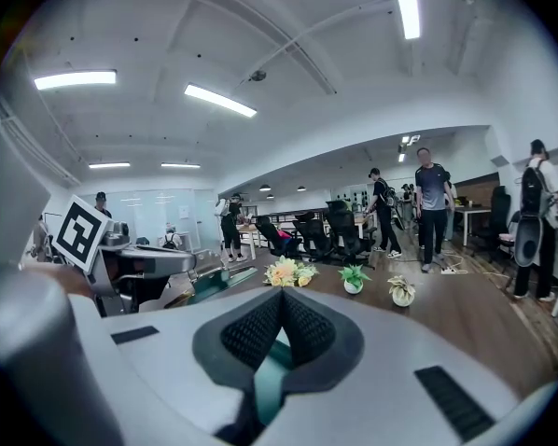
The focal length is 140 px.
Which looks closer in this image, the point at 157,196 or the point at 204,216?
the point at 157,196

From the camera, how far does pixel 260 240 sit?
14.306 feet

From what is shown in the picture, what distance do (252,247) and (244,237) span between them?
280.7 cm

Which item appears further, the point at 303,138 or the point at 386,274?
the point at 303,138

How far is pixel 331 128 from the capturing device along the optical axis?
2.310 m

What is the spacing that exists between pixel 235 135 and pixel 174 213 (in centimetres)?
340.9

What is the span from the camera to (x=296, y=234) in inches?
97.28

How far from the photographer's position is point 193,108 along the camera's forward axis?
94.41 inches

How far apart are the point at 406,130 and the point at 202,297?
9.602 ft

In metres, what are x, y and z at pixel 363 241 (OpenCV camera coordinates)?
(1.171, 0.261, 1.768)

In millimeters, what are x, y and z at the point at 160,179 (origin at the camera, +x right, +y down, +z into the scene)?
(-4181, -1476, 4009)

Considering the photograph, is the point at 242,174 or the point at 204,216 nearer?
the point at 242,174

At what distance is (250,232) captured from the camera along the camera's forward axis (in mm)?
2832

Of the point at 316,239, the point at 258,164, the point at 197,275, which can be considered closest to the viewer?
the point at 197,275

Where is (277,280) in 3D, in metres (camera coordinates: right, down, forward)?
(-0.006, 0.214, 0.507)

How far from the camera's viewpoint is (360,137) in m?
2.000

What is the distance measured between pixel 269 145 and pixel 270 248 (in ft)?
8.812

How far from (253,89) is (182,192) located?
426.5 centimetres

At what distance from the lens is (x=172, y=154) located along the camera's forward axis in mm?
4090

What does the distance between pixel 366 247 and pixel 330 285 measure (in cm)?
163.0

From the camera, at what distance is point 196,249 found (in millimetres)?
4997

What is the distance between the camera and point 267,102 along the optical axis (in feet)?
8.340

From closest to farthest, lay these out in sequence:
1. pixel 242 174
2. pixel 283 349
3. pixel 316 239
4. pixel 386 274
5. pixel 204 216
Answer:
pixel 283 349, pixel 386 274, pixel 316 239, pixel 242 174, pixel 204 216
